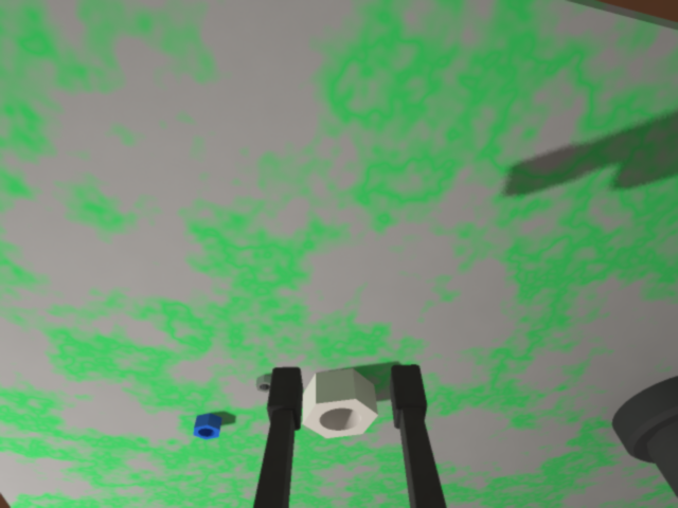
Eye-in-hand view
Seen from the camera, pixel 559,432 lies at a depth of 299 mm.
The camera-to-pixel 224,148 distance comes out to 151 mm.
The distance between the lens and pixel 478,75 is 139 mm.
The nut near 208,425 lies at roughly 252 mm from the camera.
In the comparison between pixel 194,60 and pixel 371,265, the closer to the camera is pixel 194,60.
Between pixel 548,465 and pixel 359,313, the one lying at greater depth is pixel 548,465.
